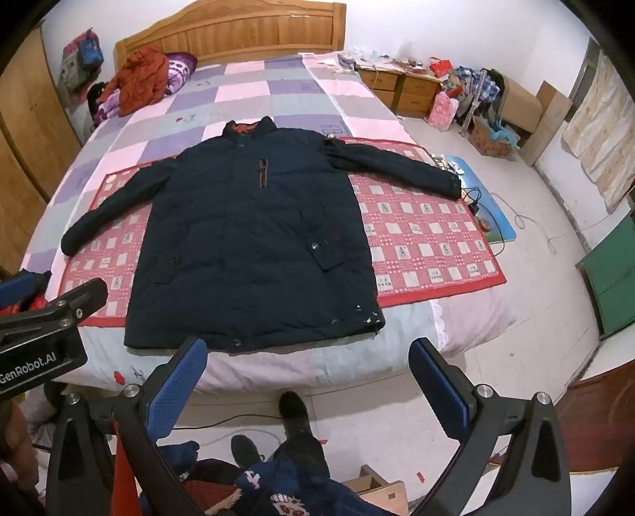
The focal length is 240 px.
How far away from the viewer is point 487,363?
2.950ft

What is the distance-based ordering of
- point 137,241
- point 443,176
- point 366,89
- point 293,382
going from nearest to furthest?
point 293,382 → point 137,241 → point 443,176 → point 366,89

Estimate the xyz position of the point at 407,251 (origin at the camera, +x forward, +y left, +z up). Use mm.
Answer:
(616, -263, 48)

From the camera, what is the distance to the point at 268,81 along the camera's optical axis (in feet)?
3.967

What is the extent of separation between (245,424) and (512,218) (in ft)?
7.328

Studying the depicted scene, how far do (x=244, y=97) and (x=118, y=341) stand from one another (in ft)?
4.268

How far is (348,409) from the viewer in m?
0.837

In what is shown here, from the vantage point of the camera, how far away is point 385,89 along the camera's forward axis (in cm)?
167.0

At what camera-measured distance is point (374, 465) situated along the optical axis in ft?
2.332

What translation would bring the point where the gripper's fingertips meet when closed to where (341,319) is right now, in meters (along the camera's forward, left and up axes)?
(0.360, -0.064, -0.067)

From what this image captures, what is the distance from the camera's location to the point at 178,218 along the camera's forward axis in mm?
620

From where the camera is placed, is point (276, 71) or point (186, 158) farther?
point (276, 71)

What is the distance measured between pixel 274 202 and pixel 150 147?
78.8 centimetres

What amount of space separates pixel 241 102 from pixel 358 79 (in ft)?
2.931

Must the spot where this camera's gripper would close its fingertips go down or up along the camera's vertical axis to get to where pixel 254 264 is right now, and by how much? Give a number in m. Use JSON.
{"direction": "up", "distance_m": 0.046}

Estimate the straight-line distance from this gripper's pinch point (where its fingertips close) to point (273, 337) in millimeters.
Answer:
369

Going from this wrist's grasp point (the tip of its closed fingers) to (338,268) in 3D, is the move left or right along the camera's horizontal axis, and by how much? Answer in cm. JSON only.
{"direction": "right", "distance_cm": 6.5}

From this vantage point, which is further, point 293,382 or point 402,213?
point 402,213

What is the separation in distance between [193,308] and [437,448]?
3.611ft

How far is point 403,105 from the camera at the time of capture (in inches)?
72.43

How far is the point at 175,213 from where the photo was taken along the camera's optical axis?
632mm

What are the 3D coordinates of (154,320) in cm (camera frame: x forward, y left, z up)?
(46.6, 35.6, -11.7)

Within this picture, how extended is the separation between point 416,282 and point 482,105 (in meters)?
2.613

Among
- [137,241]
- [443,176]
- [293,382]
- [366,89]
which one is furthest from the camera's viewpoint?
[366,89]

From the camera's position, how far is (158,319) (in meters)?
0.468

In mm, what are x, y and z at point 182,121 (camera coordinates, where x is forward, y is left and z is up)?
(962, 656, 762)
